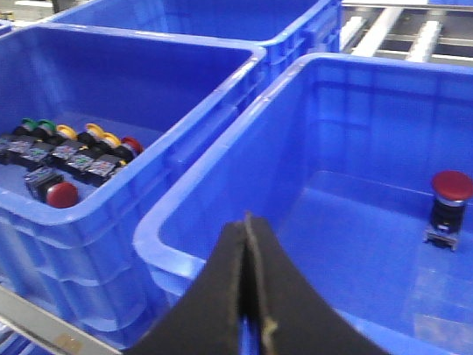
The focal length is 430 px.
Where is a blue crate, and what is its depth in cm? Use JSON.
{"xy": [273, 17], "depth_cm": 84.1}
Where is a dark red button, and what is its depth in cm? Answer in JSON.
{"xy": [451, 184], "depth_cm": 41.1}
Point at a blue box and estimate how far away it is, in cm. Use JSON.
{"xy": [168, 91], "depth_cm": 62.3}
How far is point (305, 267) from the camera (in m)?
0.44
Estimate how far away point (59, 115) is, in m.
0.75
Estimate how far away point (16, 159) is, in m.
0.63
